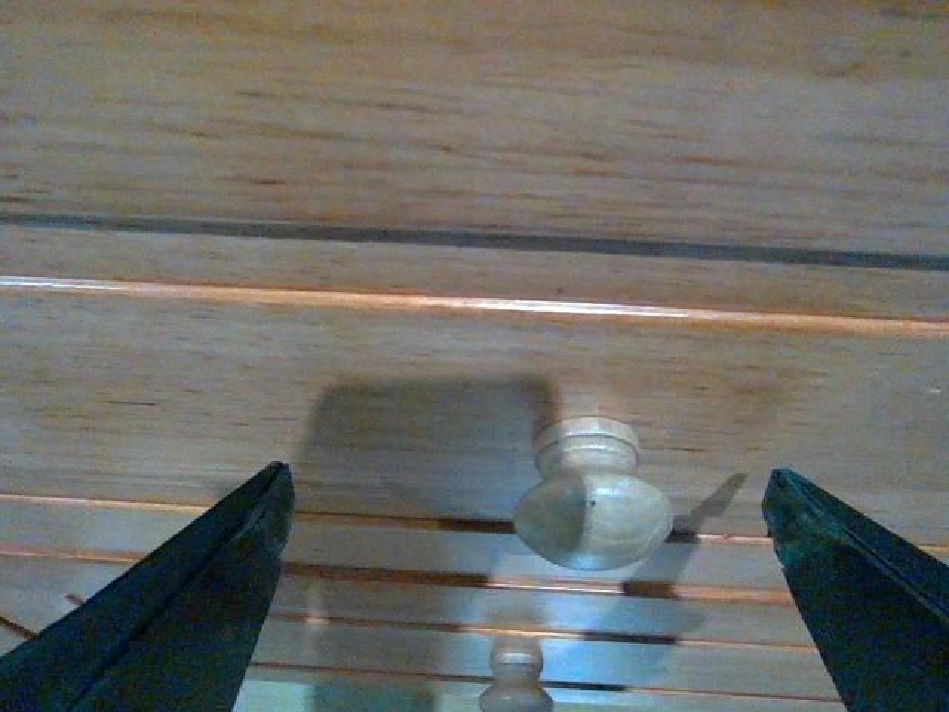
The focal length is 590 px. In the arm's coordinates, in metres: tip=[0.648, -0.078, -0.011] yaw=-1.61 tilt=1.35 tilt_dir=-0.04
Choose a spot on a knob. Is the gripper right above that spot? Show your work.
Knob: pixel (593, 512)
Where the gripper would land: (525, 489)
Offset right in the image ≈ 0.008 m
Offset up in the image ≈ -0.012 m
Image right, in the arm's axes = (cos(yaw), sin(yaw)) = (cos(-1.61), sin(-1.61)) = (-0.039, -0.999)
Image up, in the arm's axes = (-sin(yaw), cos(yaw)) = (0.999, -0.039)
Move = offset right × image right + offset up × image up = 0.008 × (-0.039, -0.999) + (-0.012) × (0.999, -0.039) = (-0.012, -0.008) m
Target = tip + move = (0.648, -0.078) + (-0.012, -0.008) = (0.636, -0.086) m
Distance to move = √((-0.012)² + (-0.008)²) = 0.014 m
Lined up (within 0.02 m)? 0.014 < 0.02, so yes
